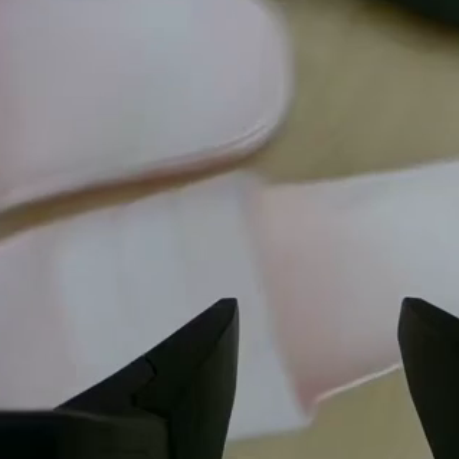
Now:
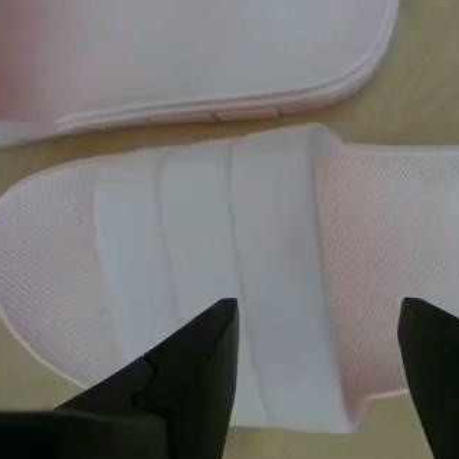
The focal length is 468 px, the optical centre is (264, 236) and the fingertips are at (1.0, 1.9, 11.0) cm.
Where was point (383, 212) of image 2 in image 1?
[307, 234]
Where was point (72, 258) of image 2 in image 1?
[35, 315]
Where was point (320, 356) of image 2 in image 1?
[271, 364]
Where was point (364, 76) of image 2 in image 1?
[275, 127]
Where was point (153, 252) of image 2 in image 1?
[114, 296]
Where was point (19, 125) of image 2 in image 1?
out of view
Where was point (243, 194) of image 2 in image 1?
[189, 235]
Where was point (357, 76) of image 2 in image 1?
[269, 128]
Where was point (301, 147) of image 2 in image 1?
[233, 192]
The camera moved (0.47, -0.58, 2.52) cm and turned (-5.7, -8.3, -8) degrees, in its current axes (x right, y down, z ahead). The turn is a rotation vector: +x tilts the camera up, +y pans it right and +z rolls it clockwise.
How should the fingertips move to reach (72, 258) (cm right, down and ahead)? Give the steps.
In image 1: (35, 315)
Lens distortion: small
Corrected for the turn = (35, 315) rotated by (5.7, 8.3, 8) degrees = (110, 239)
Disparity in x = 110 − 72 = 38 px
Pixels from centre = 110 − 264 = -154 px
Depth = (focal length × move right − pixels from centre × move ahead) ÷ disparity = (468 × 0.47 − (-154) × 2.52) ÷ 38 = (219.96 − (-388.08)) ÷ 38 = 608.04 ÷ 38 = 16.0 cm
Right of the camera = (x − centre x) × depth ÷ focal length = (72 − 264) × 16.0 ÷ 468 = -6.6 cm
Down from the camera = (y − centre y) × depth ÷ focal length = (258 − 236) × 16.0 ÷ 468 = 0.8 cm
Offset = (right, down, depth) − fingertips = (-6.6, 0.8, 16.0) − (1.0, 1.9, 11.0) = (-7.6, -1.1, 5.0) cm
Would the fingertips close on that exact spot? no
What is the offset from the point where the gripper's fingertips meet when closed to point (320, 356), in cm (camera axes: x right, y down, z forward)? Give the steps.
In image 1: (271, 364)
Lens distortion: small
Corrected for the turn = (271, 364) rotated by (5.7, 8.3, 8) degrees = (324, 321)
Disparity in y = 321 − 356 = -35 px
Pixels from centre = 321 − 236 = 85 px
Depth = (focal length × move down − pixels from centre × move ahead) ÷ disparity = (468 × (-0.58) − 85 × 2.52) ÷ (-35) = (-271.44 − 214.2) ÷ (-35) = -485.64 ÷ (-35) = 13.9 cm
Right of the camera = (x − centre x) × depth ÷ focal length = (320 − 264) × 13.9 ÷ 468 = 1.7 cm
Down from the camera = (y − centre y) × depth ÷ focal length = (356 − 236) × 13.9 ÷ 468 = 3.6 cm
Offset = (right, down, depth) − fingertips = (1.7, 3.6, 13.9) − (1.0, 1.9, 11.0) = (0.7, 1.7, 2.9) cm
Would the fingertips close on that exact spot? no
